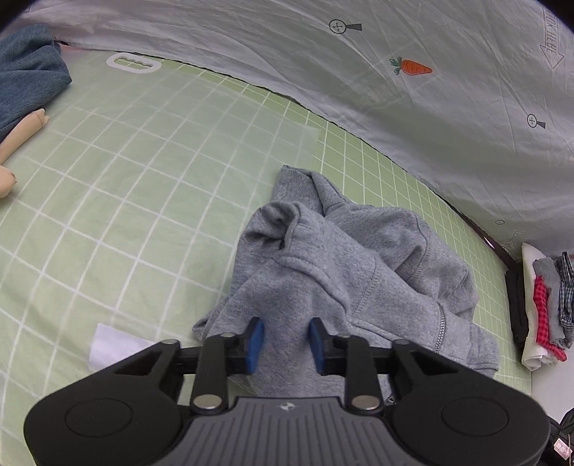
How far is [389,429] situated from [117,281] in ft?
0.683

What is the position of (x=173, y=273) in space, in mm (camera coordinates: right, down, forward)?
(-94, 10, 209)

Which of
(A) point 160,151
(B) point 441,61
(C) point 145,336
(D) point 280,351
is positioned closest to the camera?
(D) point 280,351

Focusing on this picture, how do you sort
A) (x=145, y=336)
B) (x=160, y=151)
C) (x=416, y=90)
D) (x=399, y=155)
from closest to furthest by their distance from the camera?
(x=145, y=336) → (x=160, y=151) → (x=416, y=90) → (x=399, y=155)

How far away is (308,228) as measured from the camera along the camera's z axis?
163 mm

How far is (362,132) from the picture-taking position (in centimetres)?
45.5

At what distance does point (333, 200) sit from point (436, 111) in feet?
1.099

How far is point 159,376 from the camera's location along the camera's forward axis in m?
0.068

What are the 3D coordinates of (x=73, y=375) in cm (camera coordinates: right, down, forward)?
(-15.7, 8.4, 13.8)

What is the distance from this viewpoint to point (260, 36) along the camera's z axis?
1.063 ft

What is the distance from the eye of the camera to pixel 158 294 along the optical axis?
196 mm

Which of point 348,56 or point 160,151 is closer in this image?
point 160,151

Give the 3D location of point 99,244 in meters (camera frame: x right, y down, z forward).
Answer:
(-0.157, -0.014, 0.185)

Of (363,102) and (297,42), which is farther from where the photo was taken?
(363,102)

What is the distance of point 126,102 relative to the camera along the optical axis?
0.248 meters

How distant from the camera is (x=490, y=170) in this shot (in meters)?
0.435

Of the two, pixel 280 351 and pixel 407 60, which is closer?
pixel 280 351

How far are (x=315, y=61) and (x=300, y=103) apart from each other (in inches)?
3.29

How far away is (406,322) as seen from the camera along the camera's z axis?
18.8 cm

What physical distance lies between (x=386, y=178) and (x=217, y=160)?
30.5 cm

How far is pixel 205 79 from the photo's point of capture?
0.329 meters

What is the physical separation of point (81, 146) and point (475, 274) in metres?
0.720

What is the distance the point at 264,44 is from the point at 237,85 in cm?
9.2
